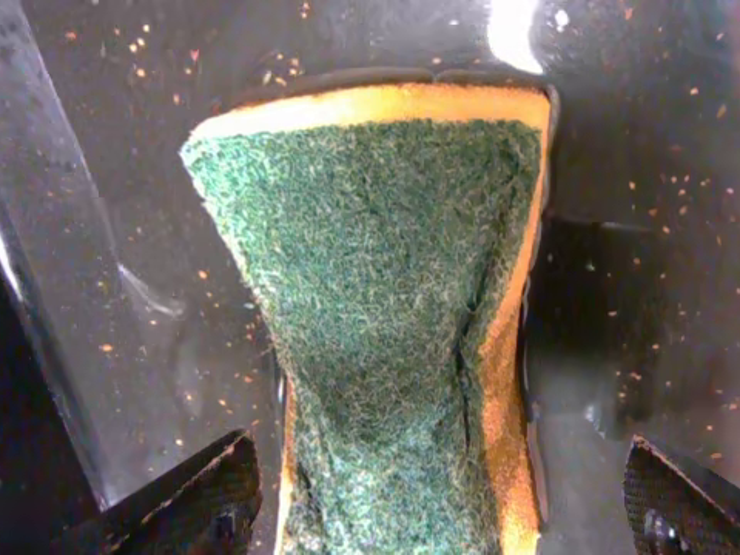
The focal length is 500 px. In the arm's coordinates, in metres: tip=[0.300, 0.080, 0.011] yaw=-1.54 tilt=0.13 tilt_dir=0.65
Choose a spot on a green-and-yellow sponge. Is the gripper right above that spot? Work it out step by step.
Green-and-yellow sponge: pixel (383, 278)
Where the gripper would land: (438, 459)
Error right in the picture ≈ -0.007 m
Error up in the picture ≈ 0.040 m
Picture right, in the arm's axes = (cos(yaw), sin(yaw)) = (cos(-1.54), sin(-1.54)) = (0.031, -1.000)
Picture up, in the arm's axes = (-sin(yaw), cos(yaw)) = (1.000, 0.031)
Move = error right × picture right + error up × picture up = -0.007 × (0.031, -1.000) + 0.040 × (1.000, 0.031) = (0.040, 0.008) m
Target = tip + move = (0.300, 0.080) + (0.040, 0.008) = (0.340, 0.088) m
Length of the move = √(0.040² + 0.008²) = 0.041 m
Lined up (within 0.02 m)? 0.041 ≥ 0.02, so no
